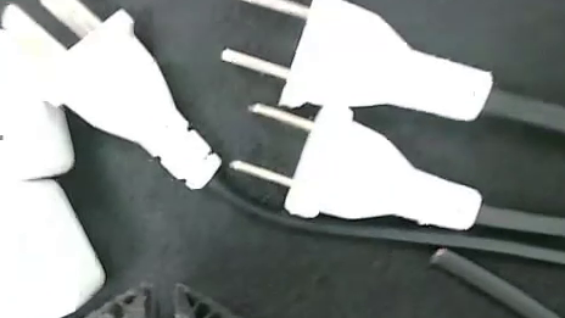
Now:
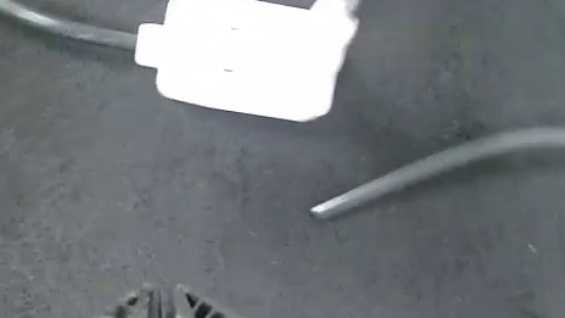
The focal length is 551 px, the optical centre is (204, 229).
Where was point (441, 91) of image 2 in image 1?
out of view
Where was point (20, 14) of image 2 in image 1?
out of view
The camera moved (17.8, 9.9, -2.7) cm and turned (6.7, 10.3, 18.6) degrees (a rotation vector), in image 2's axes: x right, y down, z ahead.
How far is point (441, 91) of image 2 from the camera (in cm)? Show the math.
Same point in image 1: out of view, so can't triangulate
Depth ≈ 18.4 cm
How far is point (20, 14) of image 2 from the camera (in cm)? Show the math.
Same point in image 1: out of view, so can't triangulate
Depth ≈ 17.1 cm
